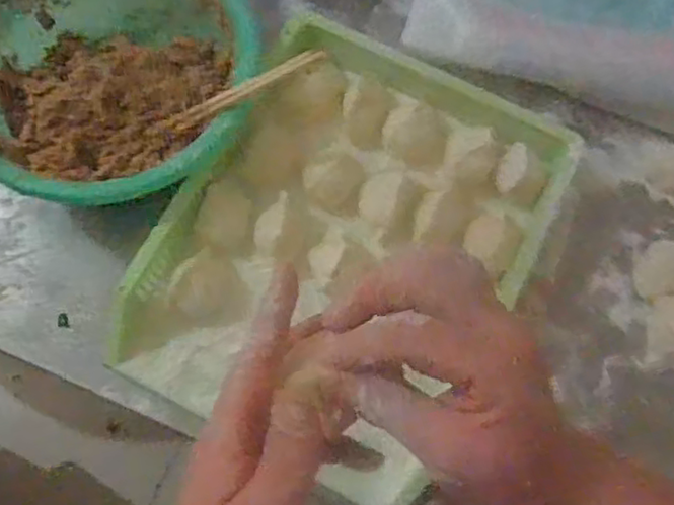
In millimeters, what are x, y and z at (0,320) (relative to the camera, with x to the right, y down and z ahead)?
(-275, 56, 553)

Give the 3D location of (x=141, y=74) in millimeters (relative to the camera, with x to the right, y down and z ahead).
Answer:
(-168, -152, 584)

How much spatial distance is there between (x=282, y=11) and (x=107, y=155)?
239 mm

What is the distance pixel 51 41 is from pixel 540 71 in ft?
1.450

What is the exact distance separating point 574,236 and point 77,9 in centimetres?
48.4

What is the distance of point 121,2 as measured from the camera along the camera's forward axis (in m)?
0.623

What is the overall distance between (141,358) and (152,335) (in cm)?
2.1

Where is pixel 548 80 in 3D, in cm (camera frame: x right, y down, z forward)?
(18.9, -15.4, 61.4)

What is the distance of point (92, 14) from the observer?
2.048 ft

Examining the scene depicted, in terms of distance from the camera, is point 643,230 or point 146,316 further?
point 643,230

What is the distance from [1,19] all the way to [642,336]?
0.603 m

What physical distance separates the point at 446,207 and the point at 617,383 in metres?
0.198

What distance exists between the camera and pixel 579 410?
53.9 cm

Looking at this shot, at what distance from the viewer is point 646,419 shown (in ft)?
1.775

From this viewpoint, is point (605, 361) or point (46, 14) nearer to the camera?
point (605, 361)

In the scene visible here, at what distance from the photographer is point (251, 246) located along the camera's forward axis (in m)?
0.555

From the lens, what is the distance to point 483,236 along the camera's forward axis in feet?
1.794

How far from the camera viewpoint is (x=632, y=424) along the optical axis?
539 mm

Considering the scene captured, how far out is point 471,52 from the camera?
61.5cm

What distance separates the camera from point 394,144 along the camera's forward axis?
0.573 metres

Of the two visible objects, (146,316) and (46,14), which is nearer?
(146,316)
